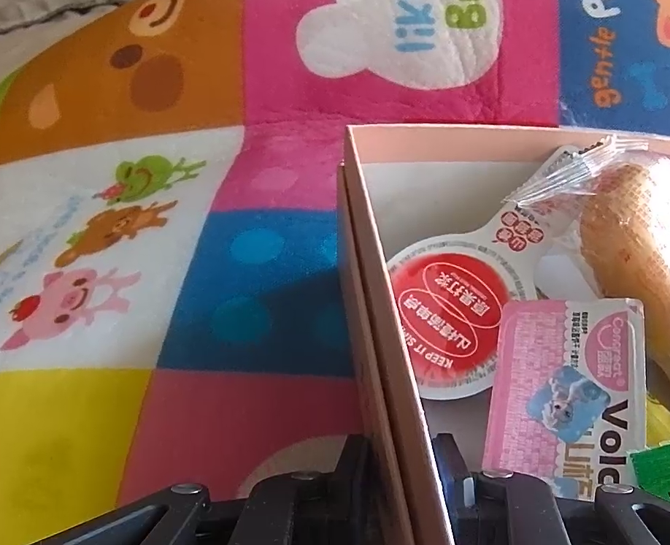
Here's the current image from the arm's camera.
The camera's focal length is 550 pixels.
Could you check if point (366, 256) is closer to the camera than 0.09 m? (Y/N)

N

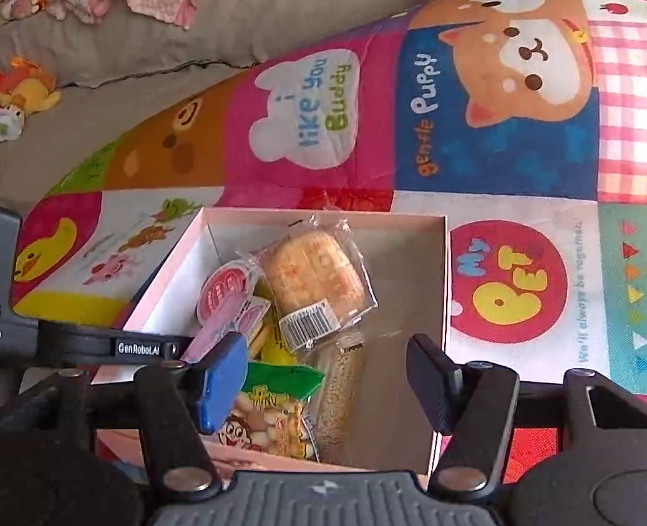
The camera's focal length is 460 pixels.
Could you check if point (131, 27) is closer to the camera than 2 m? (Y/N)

Y

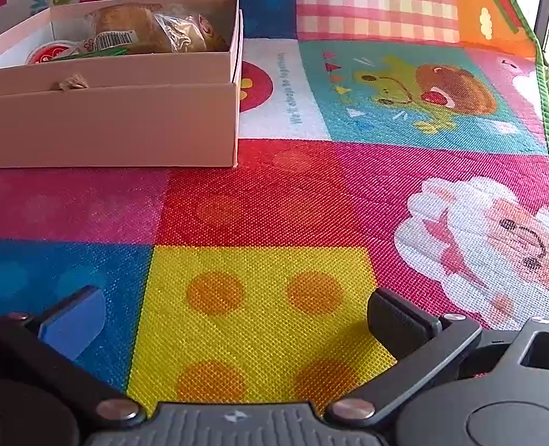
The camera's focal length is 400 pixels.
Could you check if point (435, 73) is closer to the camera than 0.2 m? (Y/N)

N

